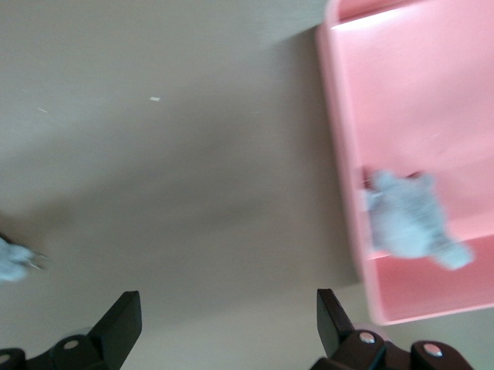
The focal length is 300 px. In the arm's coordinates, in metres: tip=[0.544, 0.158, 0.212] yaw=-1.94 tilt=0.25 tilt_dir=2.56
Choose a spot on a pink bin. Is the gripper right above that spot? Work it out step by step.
Pink bin: at (407, 65)
Spot straight below the gripper: (246, 173)
Offset right in the picture: about 0.171 m
Offset up in the picture: about 0.121 m
Picture right, in the arm's axes = (cos(yaw), sin(yaw)) = (cos(-1.94), sin(-1.94)) = (-0.361, -0.933)
Picture up, in the arm's axes = (-sin(yaw), cos(yaw)) = (0.933, -0.361)
Move = offset right * picture right + offset up * picture up = 0.171 * (-0.361, -0.933) + 0.121 * (0.933, -0.361) = (0.051, -0.203) m
Target = tip + move = (0.544, 0.158) + (0.051, -0.203) = (0.595, -0.045) m
Length of the move = sqrt(0.051^2 + (-0.203)^2) = 0.209 m
Lined up (within 0.02 m)? 0.209 >= 0.02, so no
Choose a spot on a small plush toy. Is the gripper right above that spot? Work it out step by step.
Small plush toy: at (405, 212)
Spot straight below the gripper: (246, 173)
Offset right in the picture: about 0.166 m
Offset up in the picture: about -0.022 m
Picture right, in the arm's axes = (cos(yaw), sin(yaw)) = (cos(-1.94), sin(-1.94)) = (-0.361, -0.933)
Picture up, in the arm's axes = (-sin(yaw), cos(yaw)) = (0.933, -0.361)
Move = offset right * picture right + offset up * picture up = 0.166 * (-0.361, -0.933) + (-0.022) * (0.933, -0.361) = (-0.080, -0.147) m
Target = tip + move = (0.544, 0.158) + (-0.080, -0.147) = (0.464, 0.011) m
Length of the move = sqrt((-0.080)^2 + (-0.147)^2) = 0.167 m
Lined up (within 0.02 m)? 0.167 >= 0.02, so no
